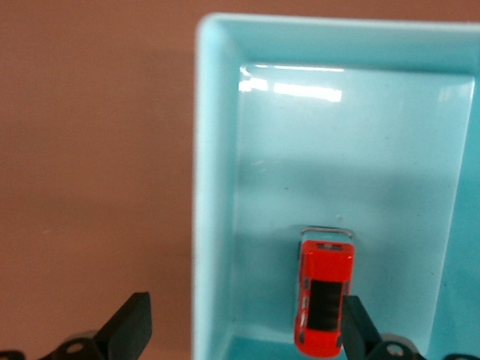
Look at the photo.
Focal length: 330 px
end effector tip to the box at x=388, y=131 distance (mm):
225
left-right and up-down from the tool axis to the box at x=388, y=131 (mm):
127 to the right / 94 up
